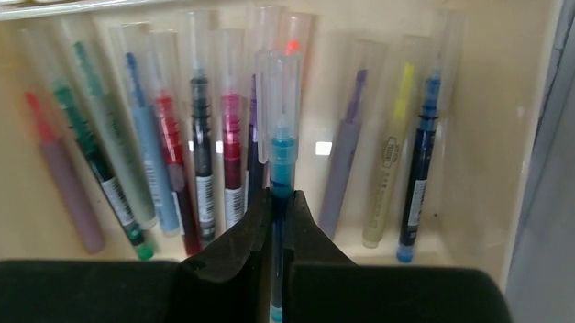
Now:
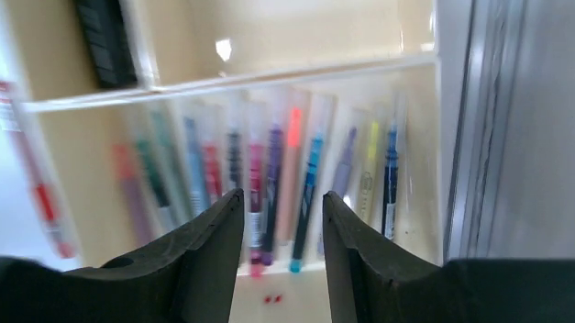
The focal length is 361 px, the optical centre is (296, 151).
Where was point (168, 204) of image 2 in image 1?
[111, 176]
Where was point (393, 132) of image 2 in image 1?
[436, 80]
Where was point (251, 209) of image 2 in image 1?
[228, 185]
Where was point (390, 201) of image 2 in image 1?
[420, 176]
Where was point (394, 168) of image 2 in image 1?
[431, 131]
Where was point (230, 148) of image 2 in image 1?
[195, 100]
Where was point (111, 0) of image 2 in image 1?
out of view
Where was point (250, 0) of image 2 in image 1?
out of view
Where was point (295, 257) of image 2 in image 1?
hidden
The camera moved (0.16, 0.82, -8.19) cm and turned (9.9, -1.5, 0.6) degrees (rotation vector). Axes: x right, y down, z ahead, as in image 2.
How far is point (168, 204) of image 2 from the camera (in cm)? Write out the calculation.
Match in image 1: (111, 176)
Lens distortion: small
With the camera's turn undone = (111, 176) rotated by (-9.9, 1.5, -0.6) degrees = (118, 241)
Disparity in x = 118 - 168 = -50 px
Pixels from centre = 118 - 296 = -178 px
Depth = (focal length * move right - pixels from centre * move ahead) / disparity = (361 * 0.16 - (-178) * (-8.19)) / (-50) = (57.76 - 1457.82) / (-50) = -1400.06 / (-50) = 28.0 cm
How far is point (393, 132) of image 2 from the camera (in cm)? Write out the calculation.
Match in image 1: (436, 80)
Lens distortion: small
With the camera's turn undone = (436, 80) rotated by (-9.9, 1.5, -0.6) degrees = (444, 141)
Disparity in x = 444 - 393 = 51 px
Pixels from centre = 444 - 296 = 148 px
Depth = (focal length * move right - pixels from centre * move ahead) / disparity = (361 * 0.16 - 148 * (-8.19)) / 51 = (57.76 - (-1212.12)) / 51 = 1269.88 / 51 = 24.9 cm
